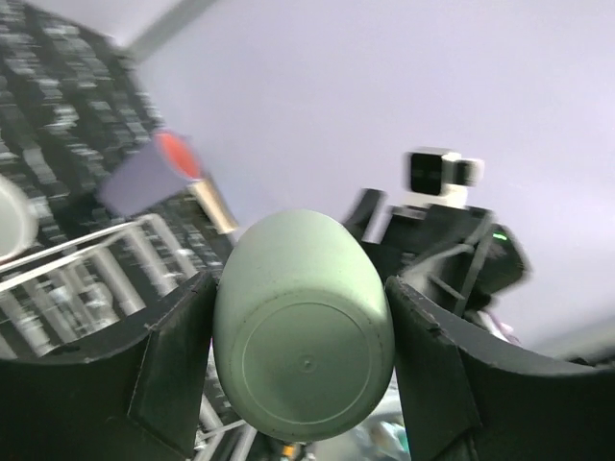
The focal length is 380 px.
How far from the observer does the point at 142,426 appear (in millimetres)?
75

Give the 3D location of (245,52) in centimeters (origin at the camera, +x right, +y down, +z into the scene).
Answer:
(-13.7, -39.2, 80.4)

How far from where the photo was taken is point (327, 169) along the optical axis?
2.726 ft

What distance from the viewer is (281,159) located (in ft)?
2.769

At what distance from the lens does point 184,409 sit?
100 millimetres

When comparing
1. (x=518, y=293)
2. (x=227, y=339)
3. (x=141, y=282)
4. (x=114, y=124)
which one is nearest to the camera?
(x=227, y=339)

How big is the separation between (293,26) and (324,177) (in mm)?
319

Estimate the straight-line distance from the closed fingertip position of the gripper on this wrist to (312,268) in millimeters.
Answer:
40

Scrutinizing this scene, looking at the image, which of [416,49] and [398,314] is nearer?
[398,314]

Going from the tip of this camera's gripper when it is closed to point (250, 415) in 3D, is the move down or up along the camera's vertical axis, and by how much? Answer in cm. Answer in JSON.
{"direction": "down", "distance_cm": 3.5}

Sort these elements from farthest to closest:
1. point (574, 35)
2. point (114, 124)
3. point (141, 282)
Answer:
point (574, 35) → point (114, 124) → point (141, 282)

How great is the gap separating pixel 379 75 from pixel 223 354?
0.770 m

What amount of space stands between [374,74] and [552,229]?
1.609 feet

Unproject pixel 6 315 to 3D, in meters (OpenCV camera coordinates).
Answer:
(-0.282, 0.076, 0.345)

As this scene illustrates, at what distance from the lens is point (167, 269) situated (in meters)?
0.573

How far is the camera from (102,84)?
0.660 metres

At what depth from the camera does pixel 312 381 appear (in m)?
0.110

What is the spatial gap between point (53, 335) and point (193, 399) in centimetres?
35.2

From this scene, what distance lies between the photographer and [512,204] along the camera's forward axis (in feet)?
2.548

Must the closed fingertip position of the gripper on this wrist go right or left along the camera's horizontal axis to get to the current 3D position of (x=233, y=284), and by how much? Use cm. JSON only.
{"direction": "left", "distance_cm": 2.2}

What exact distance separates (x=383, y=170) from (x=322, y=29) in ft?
1.041

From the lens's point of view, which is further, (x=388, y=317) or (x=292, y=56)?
(x=292, y=56)

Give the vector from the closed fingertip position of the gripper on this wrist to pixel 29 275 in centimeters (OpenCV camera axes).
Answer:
(-25.2, 1.8, 18.7)

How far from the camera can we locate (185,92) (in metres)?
0.847

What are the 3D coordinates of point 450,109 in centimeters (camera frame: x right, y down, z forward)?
(28.7, -25.2, 75.6)

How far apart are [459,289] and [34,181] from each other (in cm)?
48.2

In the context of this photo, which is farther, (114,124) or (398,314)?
(114,124)
